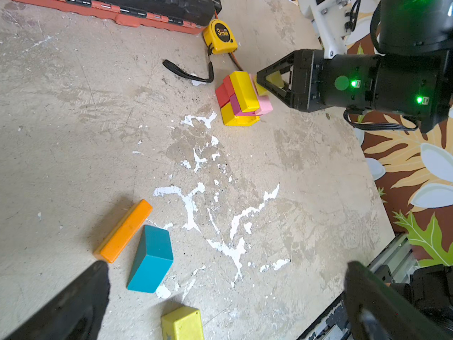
Suppose the picture is reflected across a vertical line. Would the yellow cube at (182, 323) then sit to the right or left of the orange bar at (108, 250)?
A: right
B: left
B
If the gripper moved right, as seen from its wrist camera, would that carry it toward the orange bar?
A: yes
B: no
B
If I add a logo on one half, which half keeps it off the teal block at (154, 259), right or left?
A: left
B: right
B
To slide the teal block at (154, 259) toward the centre of the photo, which side of it should I push, left or right?
A: right
B: left
B
If the gripper ignored the item closer to the image's bottom edge, which of the orange bar or the yellow cube at (182, 323) would it pick?
A: the yellow cube
B: the orange bar
B
